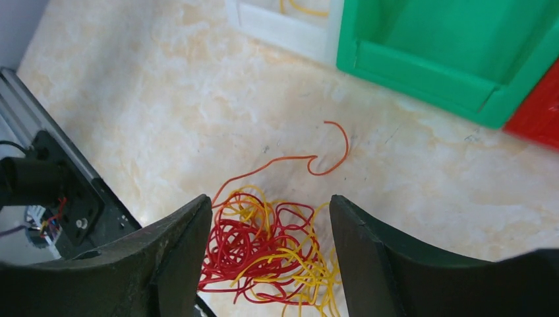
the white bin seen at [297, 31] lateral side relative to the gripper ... right
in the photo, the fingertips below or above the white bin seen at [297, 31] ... below
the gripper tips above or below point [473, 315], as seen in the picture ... above
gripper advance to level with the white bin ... 151 mm
